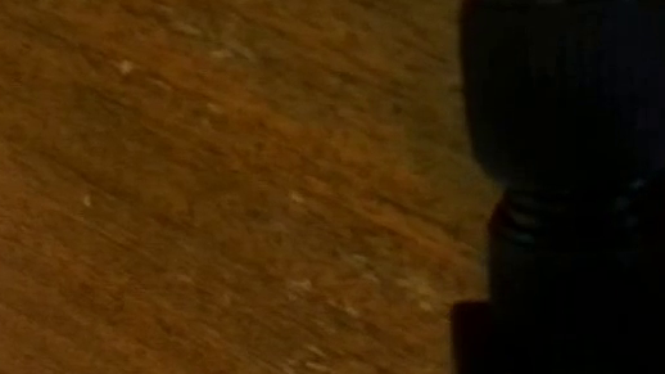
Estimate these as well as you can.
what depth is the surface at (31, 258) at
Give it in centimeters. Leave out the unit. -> 26.9
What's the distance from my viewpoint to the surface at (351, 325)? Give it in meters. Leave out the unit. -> 0.216
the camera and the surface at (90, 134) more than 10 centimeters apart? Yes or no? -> Yes
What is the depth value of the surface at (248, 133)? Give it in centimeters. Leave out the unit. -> 20.9
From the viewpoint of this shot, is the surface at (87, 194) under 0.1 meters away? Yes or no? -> No
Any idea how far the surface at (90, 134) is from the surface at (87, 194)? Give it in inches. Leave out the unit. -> 0.7
